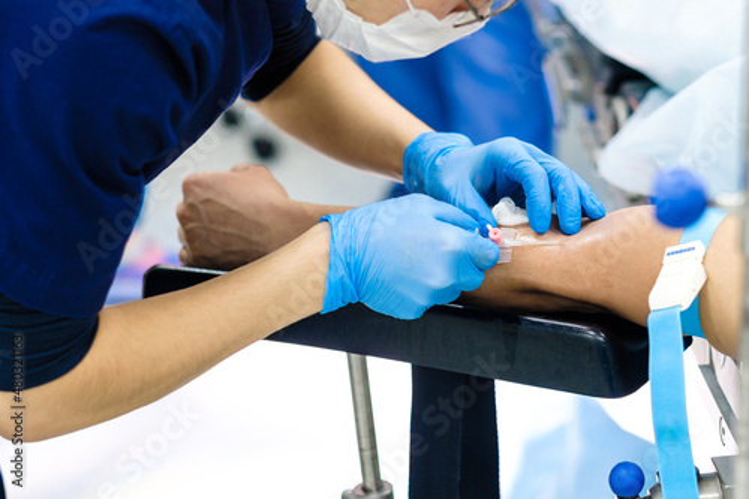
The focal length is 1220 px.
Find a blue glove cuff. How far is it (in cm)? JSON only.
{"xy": [337, 271], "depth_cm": 104.8}
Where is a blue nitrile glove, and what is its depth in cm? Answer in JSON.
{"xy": [498, 179], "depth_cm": 117.1}
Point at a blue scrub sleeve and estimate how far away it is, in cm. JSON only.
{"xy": [283, 54], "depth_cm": 133.2}
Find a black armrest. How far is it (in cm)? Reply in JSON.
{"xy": [472, 342], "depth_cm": 102.8}
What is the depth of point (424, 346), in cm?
105.6
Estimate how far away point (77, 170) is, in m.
0.93
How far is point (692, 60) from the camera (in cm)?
172.0
